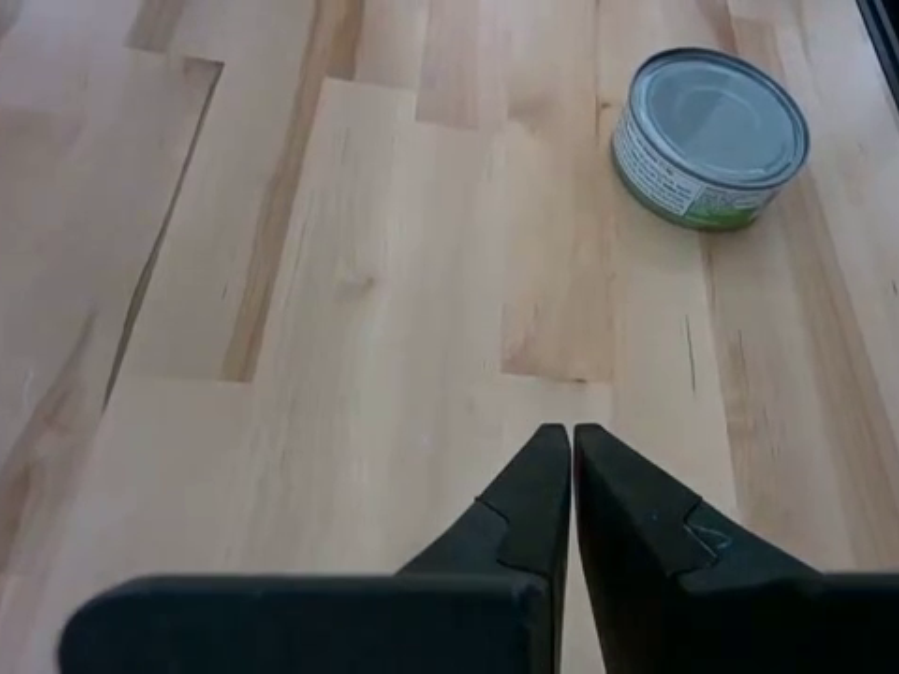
- Tell me how wide the pale blue tin seen at <708, 137> is.
- About 79 millimetres.
